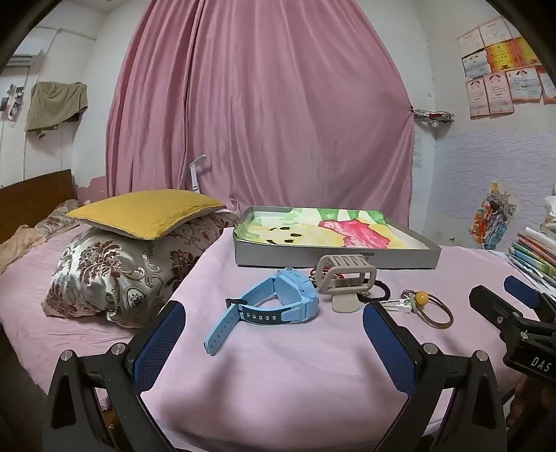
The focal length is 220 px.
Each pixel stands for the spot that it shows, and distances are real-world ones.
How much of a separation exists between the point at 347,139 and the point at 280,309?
1345mm

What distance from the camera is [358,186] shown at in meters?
1.365

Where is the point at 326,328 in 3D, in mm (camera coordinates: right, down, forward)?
(45, 93, 176)

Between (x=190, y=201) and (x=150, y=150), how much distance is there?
1056 mm

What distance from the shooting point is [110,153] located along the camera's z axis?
1373 millimetres

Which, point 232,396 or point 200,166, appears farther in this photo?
point 200,166

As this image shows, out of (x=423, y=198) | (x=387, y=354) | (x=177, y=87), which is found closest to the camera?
(x=387, y=354)

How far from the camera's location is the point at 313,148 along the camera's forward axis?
51.52 inches

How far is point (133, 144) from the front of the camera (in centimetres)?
136.9

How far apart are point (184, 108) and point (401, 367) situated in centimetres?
164.5

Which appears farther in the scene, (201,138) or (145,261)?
(201,138)

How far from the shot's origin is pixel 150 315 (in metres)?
0.445

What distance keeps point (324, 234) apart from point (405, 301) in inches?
9.83

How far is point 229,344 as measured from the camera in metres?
0.152

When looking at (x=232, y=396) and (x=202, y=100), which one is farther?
(x=202, y=100)

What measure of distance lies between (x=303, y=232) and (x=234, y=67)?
4.554ft

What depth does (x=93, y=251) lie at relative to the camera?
417mm

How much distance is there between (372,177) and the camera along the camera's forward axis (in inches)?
52.70

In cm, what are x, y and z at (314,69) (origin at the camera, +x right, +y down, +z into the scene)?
(24.4, -105.1, 114.5)

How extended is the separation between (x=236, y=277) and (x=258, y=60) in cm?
151.3

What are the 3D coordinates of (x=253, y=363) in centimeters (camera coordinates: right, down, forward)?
(-1.8, 10.2, 13.5)

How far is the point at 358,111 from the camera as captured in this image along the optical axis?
1.207 meters

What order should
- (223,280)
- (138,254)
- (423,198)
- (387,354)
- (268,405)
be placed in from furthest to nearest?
(423,198), (138,254), (223,280), (268,405), (387,354)
